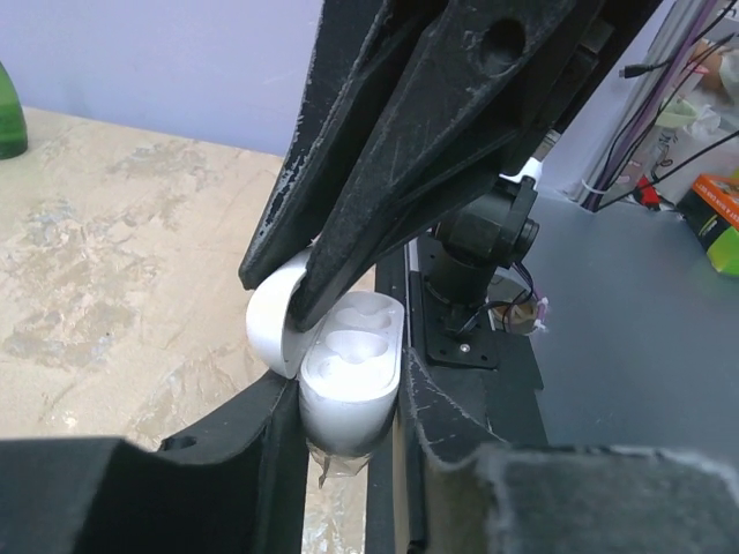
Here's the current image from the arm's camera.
From where the camera stands, is the spot at pixel <306, 201> or the spot at pixel <412, 293> closer? Use a full sentence.
Between the spot at pixel <306, 201> and the spot at pixel <412, 293>, the one more in the foreground is the spot at pixel <306, 201>.

How far does the spot at pixel <192, 302> lie from the point of view of this shot? Use a full sentence.
The spot at pixel <192, 302> appears at a camera distance of 0.418 metres.

does the camera sit more than 0.3 metres from the spot at pixel <333, 456>
Write 1 for yes and 0 for no.
0

Estimate depth: the spot at pixel <280, 294>. Tell me briefly.
The depth of the spot at pixel <280, 294> is 0.105 metres.

The spot at pixel <192, 302> and the spot at pixel <412, 293>: distance? Use a full sentence.
From the spot at pixel <192, 302> to the spot at pixel <412, 293> it is 0.222 metres.

What distance is there between the spot at pixel <333, 456> and the spot at pixel <306, 201>? Use a full sentence.
The distance of the spot at pixel <333, 456> from the spot at pixel <306, 201> is about 0.061 metres.

Looking at this photo, is the spot at pixel <348, 427> or the spot at pixel <513, 172> farther from where the picture was taken? Use a full sentence.
Of the spot at pixel <348, 427> and the spot at pixel <513, 172>, the one farther from the camera is the spot at pixel <513, 172>.

Compute the norm of the vector from the spot at pixel <280, 294> to the spot at pixel <513, 172>. Use a full sentence.
The direct distance between the spot at pixel <280, 294> and the spot at pixel <513, 172> works out to 0.084 metres.

